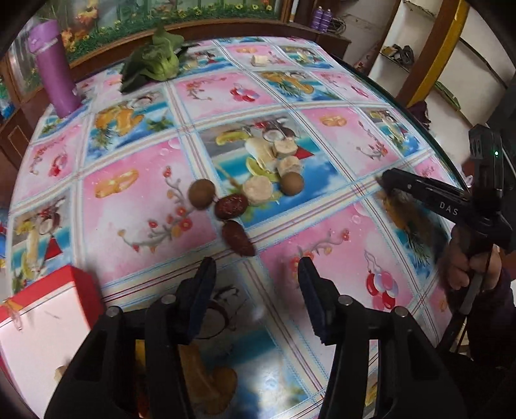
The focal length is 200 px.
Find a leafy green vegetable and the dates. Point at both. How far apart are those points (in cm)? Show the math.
Leafy green vegetable: at (154, 59), depth ≈ 21.0 cm
Dates: at (238, 238), depth ≈ 14.4 cm
Difference in the image plane ≈ 29.6 cm
Depth difference = 21.0 - 14.4 = 6.6 cm
Distance = √(difference in the image plane² + depth difference²) = √(29.6² + 6.6²) = 30.3 cm
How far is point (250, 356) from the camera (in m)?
0.112
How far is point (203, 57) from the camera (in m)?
0.317
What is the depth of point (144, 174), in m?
0.170
